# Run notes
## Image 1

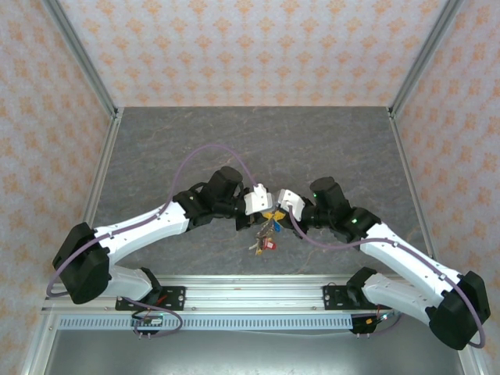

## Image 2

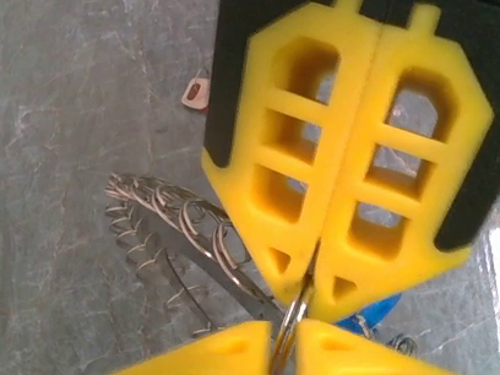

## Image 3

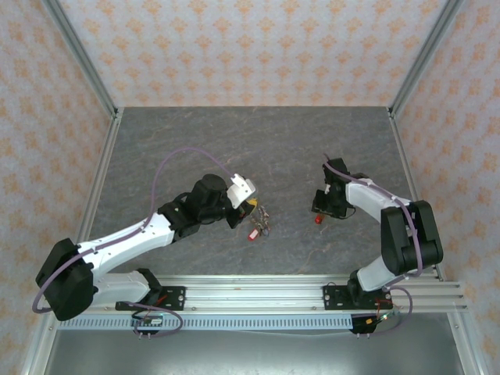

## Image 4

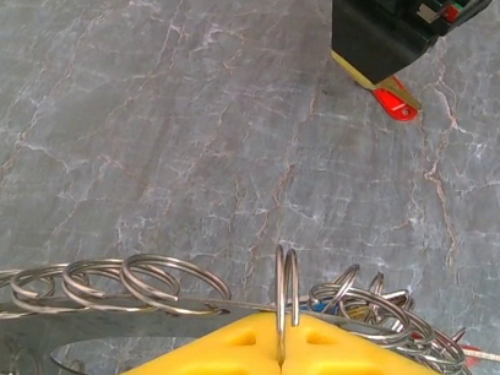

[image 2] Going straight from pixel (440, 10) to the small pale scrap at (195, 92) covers 11.0 in.
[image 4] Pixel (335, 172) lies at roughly 12.0 in from the camera.
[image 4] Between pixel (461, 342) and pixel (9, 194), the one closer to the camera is pixel (461, 342).
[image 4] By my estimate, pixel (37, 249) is 11.1 in from the camera.
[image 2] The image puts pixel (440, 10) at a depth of 2.5 in.
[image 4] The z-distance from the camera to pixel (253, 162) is 12.2 in.
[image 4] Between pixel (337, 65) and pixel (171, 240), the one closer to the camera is pixel (171, 240).
